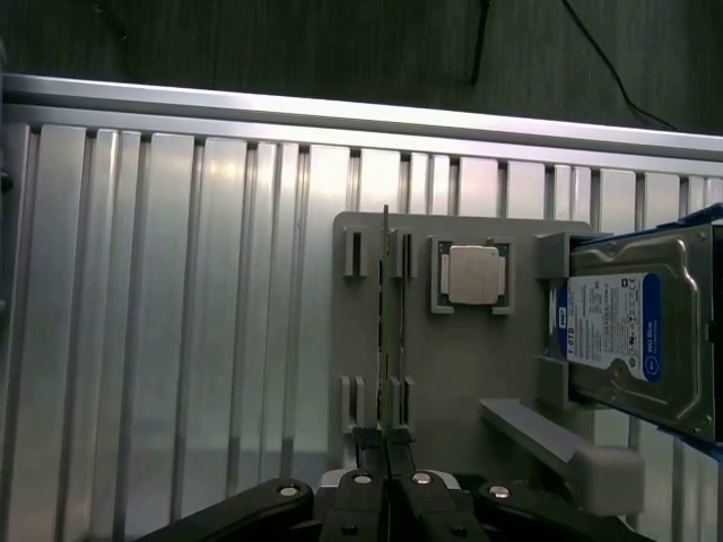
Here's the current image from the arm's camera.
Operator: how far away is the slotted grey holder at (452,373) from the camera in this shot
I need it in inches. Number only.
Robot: 13.3
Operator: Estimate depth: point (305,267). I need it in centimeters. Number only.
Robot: 33.8
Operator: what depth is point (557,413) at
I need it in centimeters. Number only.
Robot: 34.3
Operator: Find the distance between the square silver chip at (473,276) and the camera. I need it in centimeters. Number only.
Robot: 32.9
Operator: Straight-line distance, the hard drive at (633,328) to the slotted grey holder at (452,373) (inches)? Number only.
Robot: 5.1
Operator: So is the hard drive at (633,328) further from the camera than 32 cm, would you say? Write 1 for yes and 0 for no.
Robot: 0
